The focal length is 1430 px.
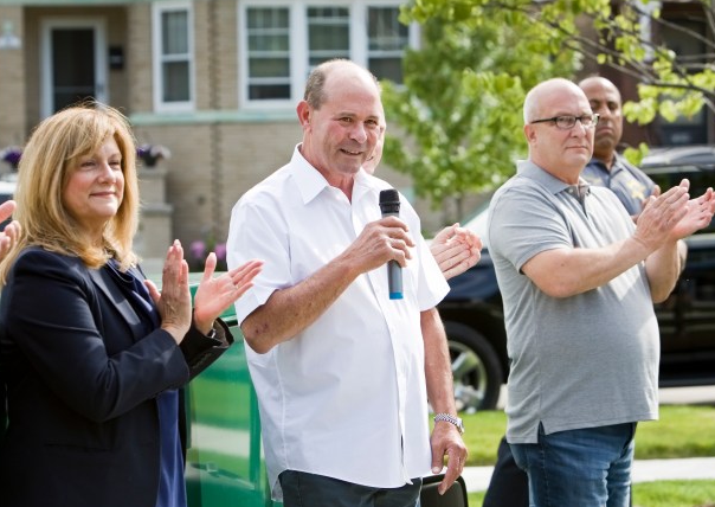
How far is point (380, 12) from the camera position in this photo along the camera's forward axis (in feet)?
82.0

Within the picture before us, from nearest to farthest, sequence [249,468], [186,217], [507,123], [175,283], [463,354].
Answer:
[175,283] → [249,468] → [507,123] → [463,354] → [186,217]

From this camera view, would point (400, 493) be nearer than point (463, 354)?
Yes

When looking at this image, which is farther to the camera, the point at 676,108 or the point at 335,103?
the point at 676,108

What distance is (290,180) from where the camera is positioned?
13.6ft

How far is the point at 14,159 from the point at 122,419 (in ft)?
58.0

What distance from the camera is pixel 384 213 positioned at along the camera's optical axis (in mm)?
3982

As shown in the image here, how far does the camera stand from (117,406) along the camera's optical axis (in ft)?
11.2

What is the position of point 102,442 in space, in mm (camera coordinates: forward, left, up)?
(3450, 614, -454)

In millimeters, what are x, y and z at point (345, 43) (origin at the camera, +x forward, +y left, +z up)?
(25077, 217, 3677)

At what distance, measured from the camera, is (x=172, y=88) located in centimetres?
2539

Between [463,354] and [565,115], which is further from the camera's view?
[463,354]

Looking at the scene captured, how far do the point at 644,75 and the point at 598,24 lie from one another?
0.43m

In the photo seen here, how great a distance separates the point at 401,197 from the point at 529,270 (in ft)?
2.46

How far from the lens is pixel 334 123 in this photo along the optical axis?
4.07m

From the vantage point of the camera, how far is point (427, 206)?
24046 mm

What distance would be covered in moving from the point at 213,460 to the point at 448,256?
100 cm

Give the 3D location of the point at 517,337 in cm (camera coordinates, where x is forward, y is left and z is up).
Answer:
(488, -55, -28)

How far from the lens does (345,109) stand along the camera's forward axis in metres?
4.06

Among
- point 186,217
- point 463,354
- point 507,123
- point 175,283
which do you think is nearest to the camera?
point 175,283

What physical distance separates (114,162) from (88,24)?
23.6 m

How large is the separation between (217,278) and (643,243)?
1497mm

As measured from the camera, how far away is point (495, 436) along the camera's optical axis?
9.21 meters
